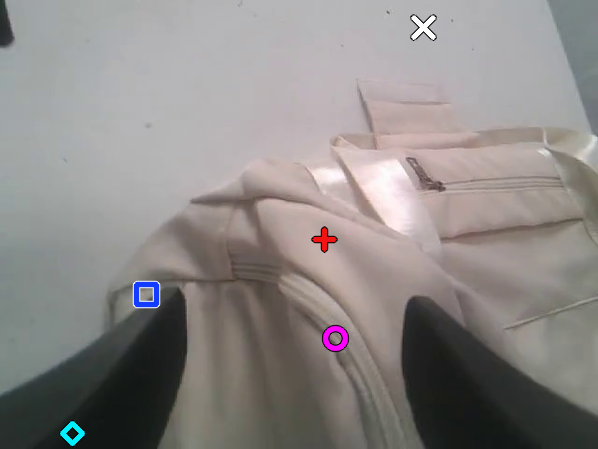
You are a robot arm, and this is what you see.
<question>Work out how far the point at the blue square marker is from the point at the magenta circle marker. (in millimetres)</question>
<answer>161 mm</answer>
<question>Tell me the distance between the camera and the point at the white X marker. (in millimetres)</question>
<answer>500 mm</answer>
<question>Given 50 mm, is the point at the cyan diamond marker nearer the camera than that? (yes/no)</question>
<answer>no</answer>
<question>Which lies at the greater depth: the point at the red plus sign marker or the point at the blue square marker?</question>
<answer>the point at the blue square marker</answer>
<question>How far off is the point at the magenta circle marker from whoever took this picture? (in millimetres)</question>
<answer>162 mm</answer>
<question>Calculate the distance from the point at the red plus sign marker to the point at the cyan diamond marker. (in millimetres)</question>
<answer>145 mm</answer>
